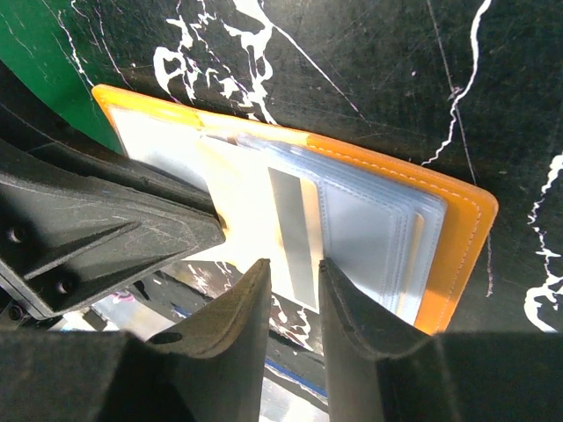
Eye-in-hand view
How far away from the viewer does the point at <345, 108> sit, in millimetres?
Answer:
106 millimetres
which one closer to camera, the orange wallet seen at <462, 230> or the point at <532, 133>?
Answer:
the point at <532, 133>
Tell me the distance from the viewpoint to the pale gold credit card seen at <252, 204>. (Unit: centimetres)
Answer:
14.8 centimetres
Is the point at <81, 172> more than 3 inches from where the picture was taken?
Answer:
yes
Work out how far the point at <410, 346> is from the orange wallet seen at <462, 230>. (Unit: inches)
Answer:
1.9 inches
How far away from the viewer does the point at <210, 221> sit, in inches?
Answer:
6.5 inches
